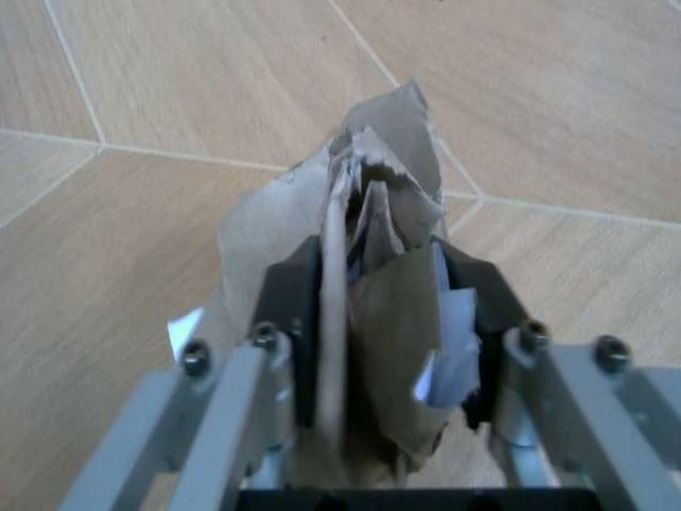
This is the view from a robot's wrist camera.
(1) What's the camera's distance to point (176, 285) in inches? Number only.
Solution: 7.5
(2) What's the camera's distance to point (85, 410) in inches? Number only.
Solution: 6.9
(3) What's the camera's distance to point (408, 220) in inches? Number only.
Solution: 5.1
